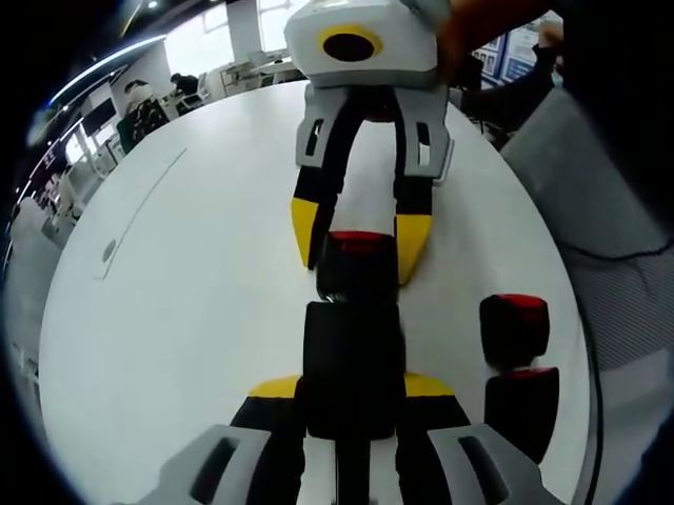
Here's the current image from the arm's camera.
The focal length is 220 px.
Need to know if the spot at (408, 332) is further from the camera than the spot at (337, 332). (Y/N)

Y

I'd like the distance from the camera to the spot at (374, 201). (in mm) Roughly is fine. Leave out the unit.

195

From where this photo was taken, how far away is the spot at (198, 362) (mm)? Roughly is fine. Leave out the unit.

124

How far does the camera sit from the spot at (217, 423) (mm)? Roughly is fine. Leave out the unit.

103

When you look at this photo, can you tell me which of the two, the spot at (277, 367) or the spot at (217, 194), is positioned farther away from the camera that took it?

spot at (217, 194)

